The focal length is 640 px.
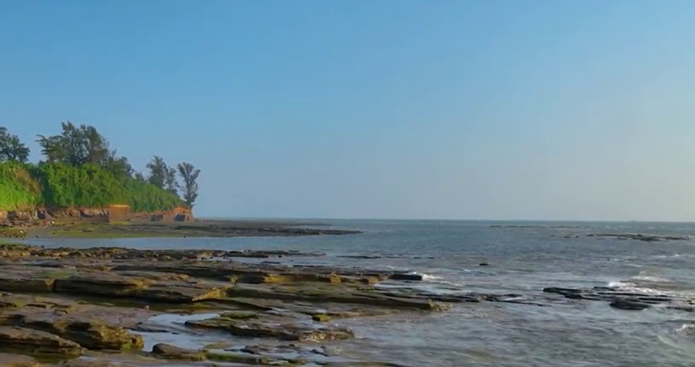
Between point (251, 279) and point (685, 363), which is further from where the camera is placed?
point (251, 279)

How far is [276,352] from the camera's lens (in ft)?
42.4

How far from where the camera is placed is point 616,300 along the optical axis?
24.8 meters

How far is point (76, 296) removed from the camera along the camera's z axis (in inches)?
739

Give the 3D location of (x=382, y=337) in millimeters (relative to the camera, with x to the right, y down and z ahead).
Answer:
(836, 3840, 15866)

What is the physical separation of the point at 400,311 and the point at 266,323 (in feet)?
18.6

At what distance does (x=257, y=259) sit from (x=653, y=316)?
25389 millimetres

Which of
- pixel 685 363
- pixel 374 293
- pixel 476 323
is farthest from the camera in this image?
pixel 374 293

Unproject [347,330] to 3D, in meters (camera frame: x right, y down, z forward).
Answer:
(-0.01, 3.78, 16.28)

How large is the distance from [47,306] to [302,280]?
12.9 meters

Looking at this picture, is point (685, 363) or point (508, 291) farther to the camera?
point (508, 291)

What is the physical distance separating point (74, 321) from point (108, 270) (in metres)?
12.3

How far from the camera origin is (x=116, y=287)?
1909cm

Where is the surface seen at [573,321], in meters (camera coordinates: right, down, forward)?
(6.75, 4.20, 19.94)

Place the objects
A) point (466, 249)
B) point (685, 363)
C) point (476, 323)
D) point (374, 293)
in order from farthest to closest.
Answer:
point (466, 249) → point (374, 293) → point (476, 323) → point (685, 363)

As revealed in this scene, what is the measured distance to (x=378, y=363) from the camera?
1266 cm

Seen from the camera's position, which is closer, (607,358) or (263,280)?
(607,358)

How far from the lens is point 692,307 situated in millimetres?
23997

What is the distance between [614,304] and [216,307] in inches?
570

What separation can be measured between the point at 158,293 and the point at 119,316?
4.04 m

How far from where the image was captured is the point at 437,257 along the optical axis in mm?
51343

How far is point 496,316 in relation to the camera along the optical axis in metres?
20.4

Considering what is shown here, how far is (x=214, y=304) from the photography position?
19245mm
